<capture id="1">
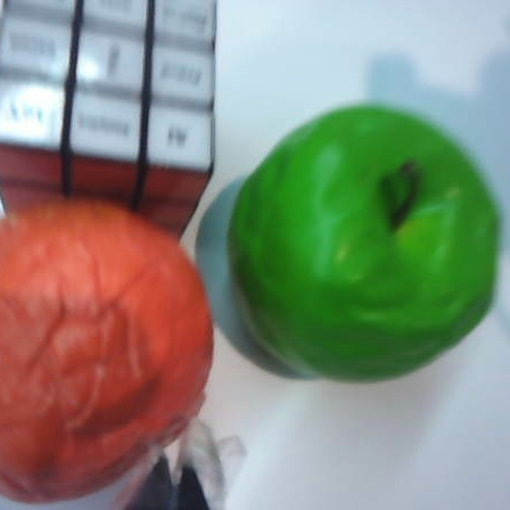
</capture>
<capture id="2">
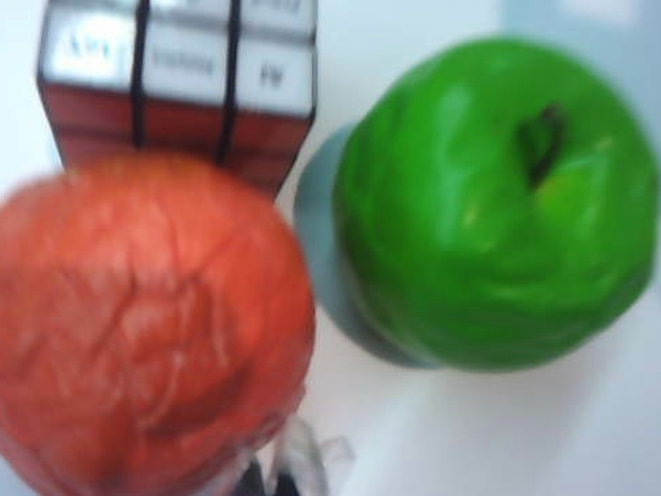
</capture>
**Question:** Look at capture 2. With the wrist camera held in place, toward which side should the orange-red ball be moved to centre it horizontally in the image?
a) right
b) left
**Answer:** a) right

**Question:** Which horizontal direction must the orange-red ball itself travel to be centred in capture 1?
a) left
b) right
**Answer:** b) right

